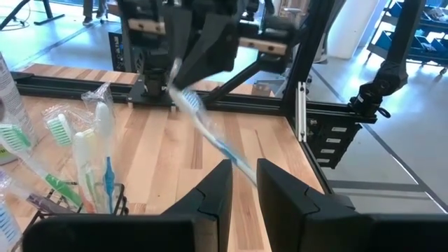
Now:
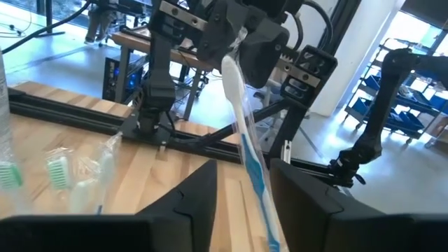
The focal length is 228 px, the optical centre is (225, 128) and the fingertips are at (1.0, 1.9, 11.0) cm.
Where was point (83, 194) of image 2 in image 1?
[84, 144]
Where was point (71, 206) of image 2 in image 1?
[75, 157]
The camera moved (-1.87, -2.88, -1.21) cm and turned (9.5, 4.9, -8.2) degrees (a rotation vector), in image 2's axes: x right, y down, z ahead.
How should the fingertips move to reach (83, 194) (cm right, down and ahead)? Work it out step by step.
Same point in image 1: (84, 144)
Lens distortion: small
With the camera's turn undone = (84, 144) rotated by (-9.5, -4.9, 8.2) degrees = (49, 161)
Parallax in x = 49 - 83 = -34 px
Pixels from centre = 49 - 225 = -176 px
Depth = (focal length · move right - pixels from centre · move ahead) / parallax = (228 · (-1.87) - (-176) · (-1.21)) / (-34) = (-426.36 - 212.96) / (-34) = -639.32 / (-34) = 18.8 cm
Right of the camera ≈ -11.9 cm
Down from the camera ≈ 5.5 cm
Offset = (right, down, depth) - fingertips = (-11.9, 5.5, 18.8) - (1.0, 1.9, 11.0) = (-12.9, 3.6, 7.8) cm
Between the fingers? no
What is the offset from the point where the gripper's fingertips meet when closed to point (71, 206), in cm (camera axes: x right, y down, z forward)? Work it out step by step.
Same point in image 1: (75, 157)
Lens distortion: small
With the camera's turn undone = (75, 157) rotated by (-9.5, -4.9, 8.2) degrees = (35, 174)
Parallax in x = 35 - 71 = -36 px
Pixels from centre = 35 - 225 = -190 px
Depth = (focal length · move right - pixels from centre · move ahead) / parallax = (228 · (-1.87) - (-190) · (-1.21)) / (-36) = (-426.36 - 229.9) / (-36) = -656.26 / (-36) = 18.2 cm
Right of the camera ≈ -12.5 cm
Down from the camera ≈ 6.4 cm
Offset = (right, down, depth) - fingertips = (-12.5, 6.4, 18.2) - (1.0, 1.9, 11.0) = (-13.5, 4.5, 7.2) cm
Between the fingers? no
